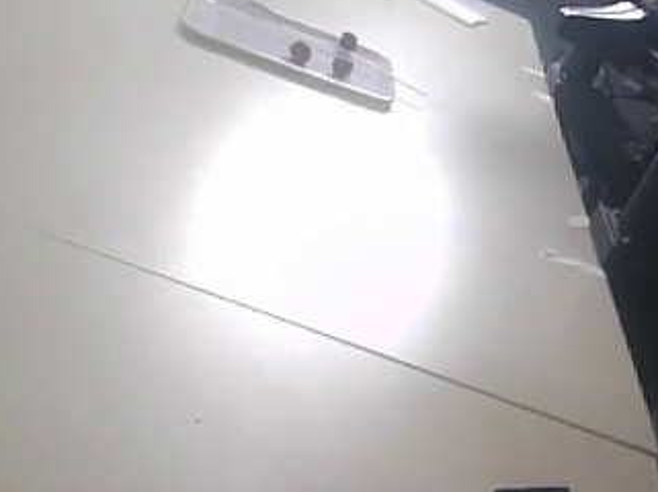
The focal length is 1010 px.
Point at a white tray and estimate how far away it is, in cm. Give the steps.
Position in the image: (226, 19)
Edges: (189, 2), (394, 89)
Apparent size = sqrt((394 - 189)^2 + (89 - 2)^2) = 223 px
True size: about 29.5 cm
Distance from the camera = focal length * true size / apparent size = 1010 * 29.5 / 223 = 133.6 cm
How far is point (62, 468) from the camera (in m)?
0.570
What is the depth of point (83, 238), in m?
0.776
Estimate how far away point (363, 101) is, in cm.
131.3
